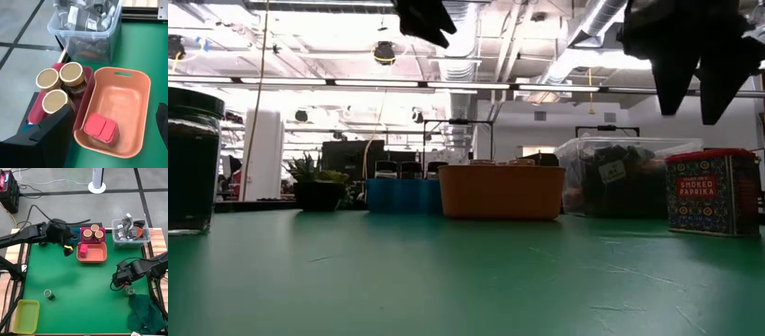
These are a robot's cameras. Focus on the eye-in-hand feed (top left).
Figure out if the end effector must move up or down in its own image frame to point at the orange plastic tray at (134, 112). Down.
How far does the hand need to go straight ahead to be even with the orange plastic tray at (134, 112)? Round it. 0.26 meters.
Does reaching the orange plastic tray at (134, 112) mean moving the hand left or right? Right.
